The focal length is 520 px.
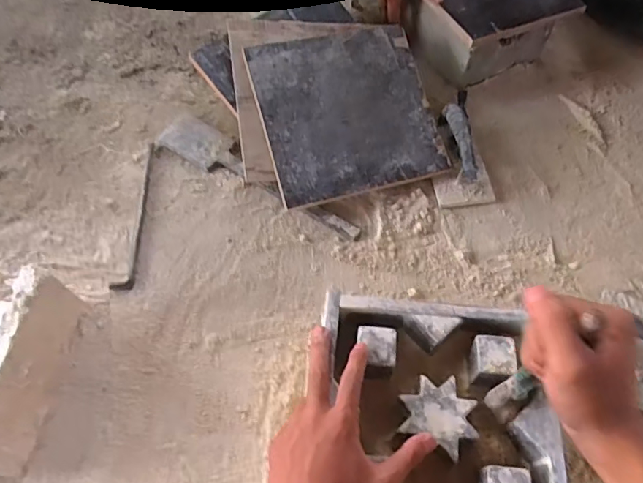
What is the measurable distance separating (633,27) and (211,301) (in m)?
0.90

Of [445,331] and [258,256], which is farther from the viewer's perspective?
[258,256]

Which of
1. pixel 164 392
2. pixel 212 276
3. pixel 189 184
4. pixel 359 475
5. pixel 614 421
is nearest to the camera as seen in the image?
pixel 614 421

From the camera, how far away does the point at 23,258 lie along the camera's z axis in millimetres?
709

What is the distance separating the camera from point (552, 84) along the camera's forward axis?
2.858ft

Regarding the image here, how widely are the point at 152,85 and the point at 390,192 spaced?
1.370 ft

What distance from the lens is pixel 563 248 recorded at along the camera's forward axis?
2.319 ft

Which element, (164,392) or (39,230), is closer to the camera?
(164,392)

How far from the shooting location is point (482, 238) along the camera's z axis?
0.72 metres

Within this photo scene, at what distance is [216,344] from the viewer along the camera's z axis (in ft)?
2.12

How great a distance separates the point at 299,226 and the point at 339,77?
0.23m

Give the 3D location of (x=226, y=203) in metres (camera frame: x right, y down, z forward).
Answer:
(-0.131, -0.054, 0.745)

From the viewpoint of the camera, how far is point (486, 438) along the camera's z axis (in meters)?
0.50

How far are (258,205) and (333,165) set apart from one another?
0.393ft

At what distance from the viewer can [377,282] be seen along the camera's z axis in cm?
68.8

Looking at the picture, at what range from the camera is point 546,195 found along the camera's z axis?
753 millimetres

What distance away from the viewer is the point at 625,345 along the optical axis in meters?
0.30

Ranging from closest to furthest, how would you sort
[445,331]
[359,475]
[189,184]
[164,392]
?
1. [359,475]
2. [445,331]
3. [164,392]
4. [189,184]

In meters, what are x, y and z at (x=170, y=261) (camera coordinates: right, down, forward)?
(-0.194, 0.026, 0.697)

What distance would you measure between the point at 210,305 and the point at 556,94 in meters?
0.66

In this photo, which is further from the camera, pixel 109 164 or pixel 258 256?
pixel 109 164

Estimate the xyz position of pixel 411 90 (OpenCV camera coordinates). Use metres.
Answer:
(0.135, -0.228, 0.773)

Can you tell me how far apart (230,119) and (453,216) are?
0.37 meters
